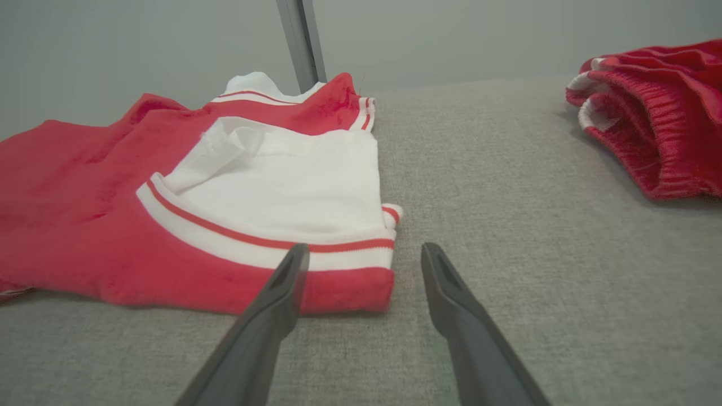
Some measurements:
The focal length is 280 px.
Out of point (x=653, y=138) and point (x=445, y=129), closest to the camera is point (x=653, y=138).
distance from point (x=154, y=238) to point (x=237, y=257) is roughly 4.8 cm
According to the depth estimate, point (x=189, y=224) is 13.6 cm from the camera.
